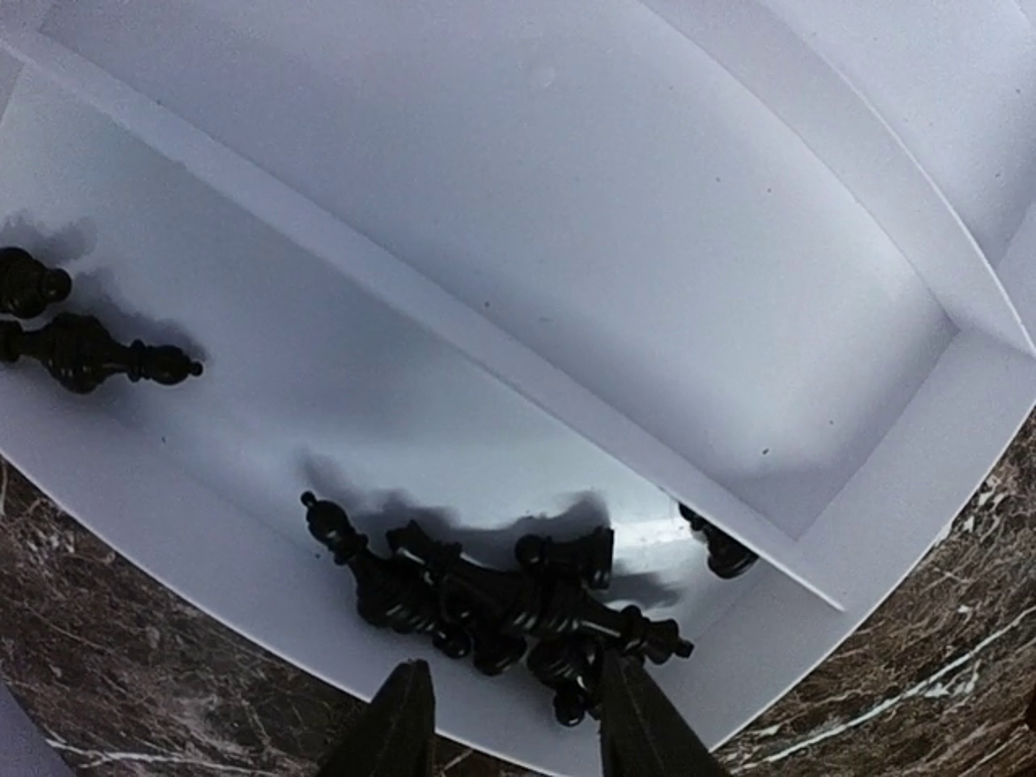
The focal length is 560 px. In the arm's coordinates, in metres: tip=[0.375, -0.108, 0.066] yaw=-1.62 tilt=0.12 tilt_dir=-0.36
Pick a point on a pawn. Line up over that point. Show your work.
Pawn: at (580, 559)
Where the gripper would land: (509, 561)
Error right in the image: about 0.017 m
Error up in the image: about 0.000 m
Image right, in the arm's axes = (cos(yaw), sin(yaw)) = (cos(-1.62), sin(-1.62)) = (-0.049, -0.999)
Image up, in the arm's axes = (-sin(yaw), cos(yaw)) = (0.999, -0.049)
Move = error right * image right + error up * image up = 0.017 * (-0.049, -0.999) + 0.000 * (0.999, -0.049) = (-0.001, -0.017) m
Goal = tip + move = (0.375, -0.108) + (-0.001, -0.017) = (0.374, -0.125) m
Distance to move = sqrt((-0.001)^2 + (-0.017)^2) = 0.017 m
Lined up already (within 0.02 m)? 0.017 < 0.02, so yes
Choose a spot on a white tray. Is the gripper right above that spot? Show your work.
White tray: at (497, 263)
Where the gripper would land: (509, 561)
Error right in the image: about -0.001 m
Error up in the image: about 0.071 m
Image right, in the arm's axes = (cos(yaw), sin(yaw)) = (cos(-1.62), sin(-1.62)) = (-0.049, -0.999)
Image up, in the arm's axes = (-sin(yaw), cos(yaw)) = (0.999, -0.049)
Move = error right * image right + error up * image up = -0.001 * (-0.049, -0.999) + 0.071 * (0.999, -0.049) = (0.071, -0.002) m
Goal = tip + move = (0.375, -0.108) + (0.071, -0.002) = (0.446, -0.110) m
Distance to move = sqrt(0.071^2 + (-0.002)^2) = 0.071 m
Lined up (within 0.02 m)? 0.071 >= 0.02, so no
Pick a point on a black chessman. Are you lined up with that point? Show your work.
Black chessman: at (29, 287)
Where the gripper would land: (509, 561)
Error right in the image: about -0.120 m
Error up in the image: about 0.076 m
Image right, in the arm's axes = (cos(yaw), sin(yaw)) = (cos(-1.62), sin(-1.62)) = (-0.049, -0.999)
Image up, in the arm's axes = (-sin(yaw), cos(yaw)) = (0.999, -0.049)
Move = error right * image right + error up * image up = -0.120 * (-0.049, -0.999) + 0.076 * (0.999, -0.049) = (0.082, 0.116) m
Goal = tip + move = (0.375, -0.108) + (0.082, 0.116) = (0.457, 0.008) m
Distance to move = sqrt(0.082^2 + 0.116^2) = 0.142 m
Lined up (within 0.02 m)? 0.142 >= 0.02, so no
